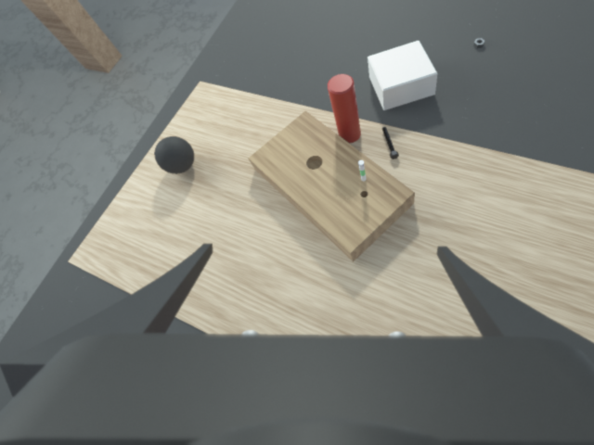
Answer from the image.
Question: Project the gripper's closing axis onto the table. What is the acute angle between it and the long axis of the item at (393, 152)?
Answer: 77°

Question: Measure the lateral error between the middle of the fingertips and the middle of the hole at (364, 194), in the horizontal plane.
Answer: 104 mm

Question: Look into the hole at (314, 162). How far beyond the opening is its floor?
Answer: 8 mm

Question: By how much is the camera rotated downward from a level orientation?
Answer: 60°

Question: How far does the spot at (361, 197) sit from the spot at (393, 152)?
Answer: 66 mm

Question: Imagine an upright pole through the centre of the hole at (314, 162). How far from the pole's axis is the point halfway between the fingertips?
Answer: 147 mm

